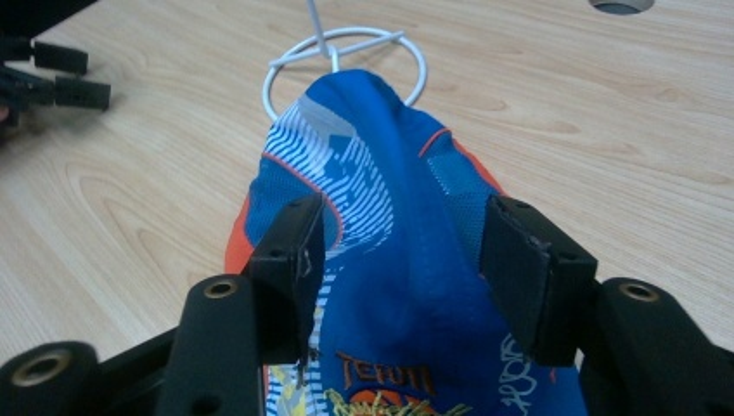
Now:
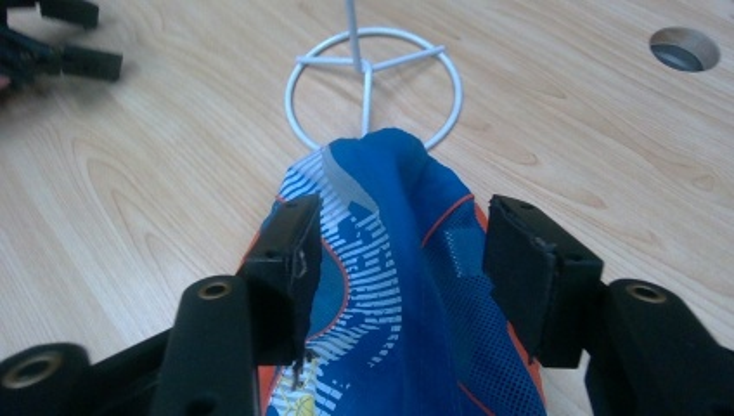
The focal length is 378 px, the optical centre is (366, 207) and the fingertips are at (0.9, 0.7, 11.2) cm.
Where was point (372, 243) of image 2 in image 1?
[358, 172]
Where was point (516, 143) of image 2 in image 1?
[483, 95]
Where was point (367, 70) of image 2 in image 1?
[334, 53]
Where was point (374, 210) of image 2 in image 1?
[352, 133]
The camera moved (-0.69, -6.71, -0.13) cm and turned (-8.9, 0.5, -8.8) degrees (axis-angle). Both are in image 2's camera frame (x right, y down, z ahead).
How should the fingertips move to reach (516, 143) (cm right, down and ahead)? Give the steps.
Same point in image 1: (483, 95)
Lens distortion: small
Without the rotation = (483, 95) rotated by (8.9, -0.5, 8.8) degrees = (507, 49)
Parallax in y = 49 - 143 = -94 px
Pixels from centre = 49 - 207 = -158 px
Depth = (focal length * move down - pixels from centre * move ahead) / parallax = (378 * (-6.71) - (-158) * (-0.13)) / (-94) = (-2536.38 - 20.54) / (-94) = -2556.92 / (-94) = 27.2 cm
Right of the camera = (x - centre x) * depth / focal length = (516 - 366) * 27.2 / 378 = 10.8 cm
Down from the camera = (y - centre y) * depth / focal length = (143 - 207) * 27.2 / 378 = -4.6 cm
Offset = (right, down, depth) - fingertips = (10.8, -4.6, 27.2) - (0.9, 0.7, 11.2) = (9.9, -5.3, 16.0) cm
Is that point where the fingertips would close? no
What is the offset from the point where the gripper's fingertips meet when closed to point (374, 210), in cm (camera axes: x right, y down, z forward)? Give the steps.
Same point in image 1: (352, 133)
Lens distortion: small
Without the rotation = (352, 133) rotated by (8.9, -0.5, 8.8) degrees = (365, 68)
Parallax in y = 68 - 210 = -142 px
Pixels from centre = 68 - 207 = -139 px
Depth = (focal length * move down - pixels from centre * move ahead) / parallax = (378 * (-6.71) - (-139) * (-0.13)) / (-142) = (-2536.38 - 18.07) / (-142) = -2554.45 / (-142) = 18.0 cm
Right of the camera = (x - centre x) * depth / focal length = (374 - 366) * 18.0 / 378 = 0.4 cm
Down from the camera = (y - centre y) * depth / focal length = (210 - 207) * 18.0 / 378 = 0.1 cm
Offset = (right, down, depth) - fingertips = (0.4, 0.1, 18.0) - (0.9, 0.7, 11.2) = (-0.5, -0.6, 6.8) cm
Is that point where the fingertips would close? no
